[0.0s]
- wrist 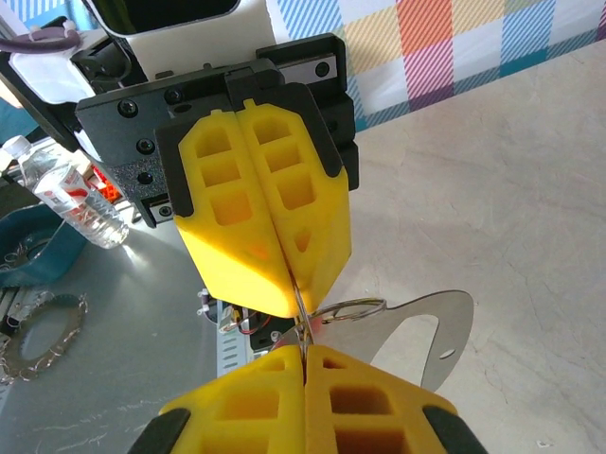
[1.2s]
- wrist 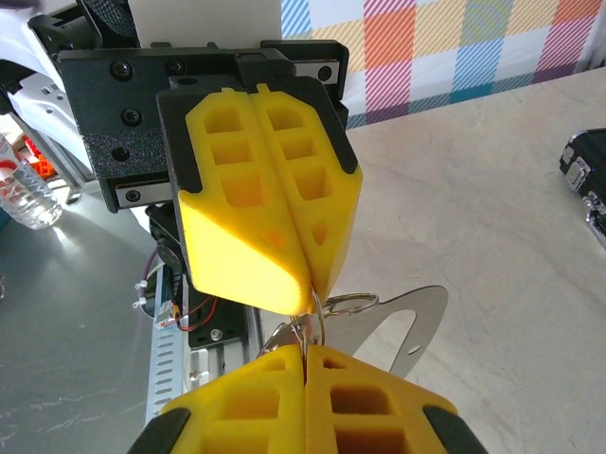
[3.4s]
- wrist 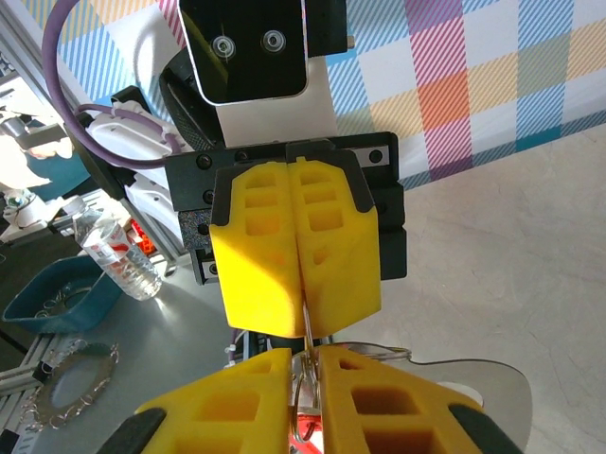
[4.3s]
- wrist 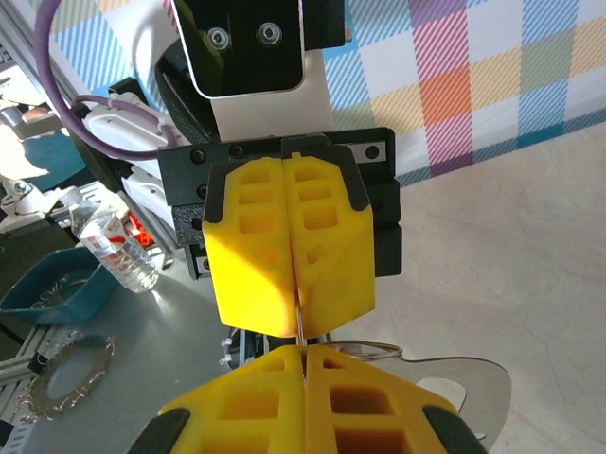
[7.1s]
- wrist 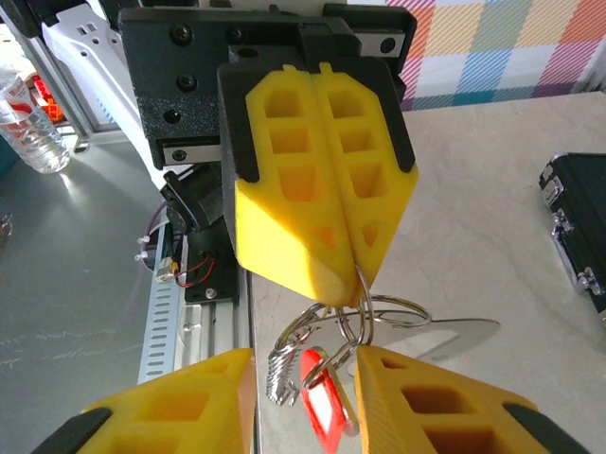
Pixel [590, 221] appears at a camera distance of 45.7 cm.
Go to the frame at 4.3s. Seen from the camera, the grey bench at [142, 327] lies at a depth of 64.1 cm.
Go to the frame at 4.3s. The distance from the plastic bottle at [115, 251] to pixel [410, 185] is 54.8 cm.
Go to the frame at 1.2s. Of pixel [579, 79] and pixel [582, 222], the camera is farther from pixel [579, 79].
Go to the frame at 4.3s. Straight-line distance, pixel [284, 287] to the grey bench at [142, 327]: 63.3 cm.
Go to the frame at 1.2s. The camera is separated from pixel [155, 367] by 42.7 cm.
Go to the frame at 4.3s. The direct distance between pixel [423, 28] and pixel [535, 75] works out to 23.5 cm.
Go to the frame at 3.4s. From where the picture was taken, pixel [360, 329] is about 51.1 cm away.
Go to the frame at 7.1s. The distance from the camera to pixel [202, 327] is 46.3 cm.
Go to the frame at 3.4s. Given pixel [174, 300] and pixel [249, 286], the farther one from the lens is pixel [174, 300].
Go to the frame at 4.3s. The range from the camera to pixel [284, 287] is 8.9 cm.
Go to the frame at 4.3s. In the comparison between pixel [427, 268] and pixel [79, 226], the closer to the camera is pixel [427, 268].
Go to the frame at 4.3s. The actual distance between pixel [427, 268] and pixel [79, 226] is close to 57.1 cm.
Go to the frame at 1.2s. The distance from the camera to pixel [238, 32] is 13.5 cm.
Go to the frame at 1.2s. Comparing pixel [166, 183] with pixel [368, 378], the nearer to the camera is pixel [368, 378].
